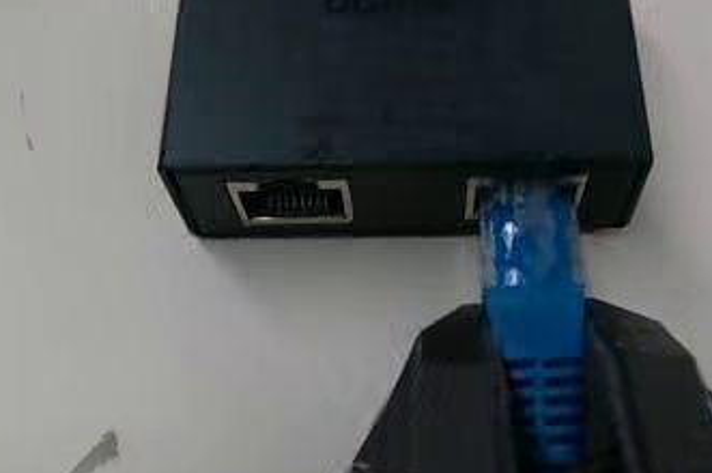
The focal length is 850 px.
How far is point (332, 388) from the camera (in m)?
0.10
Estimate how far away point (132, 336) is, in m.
0.10
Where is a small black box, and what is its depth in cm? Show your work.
Pixel: (396, 39)
Edges: (174, 56), (634, 53)
Size in pixels = √((634 − 174)² + (56 − 53)²) = 460 px
Actual size ≈ 5.4 cm
Distance from the camera = focal length × actual size ÷ size in pixels = 850 × 5.4 ÷ 460 = 10.0 cm
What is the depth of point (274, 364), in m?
0.10
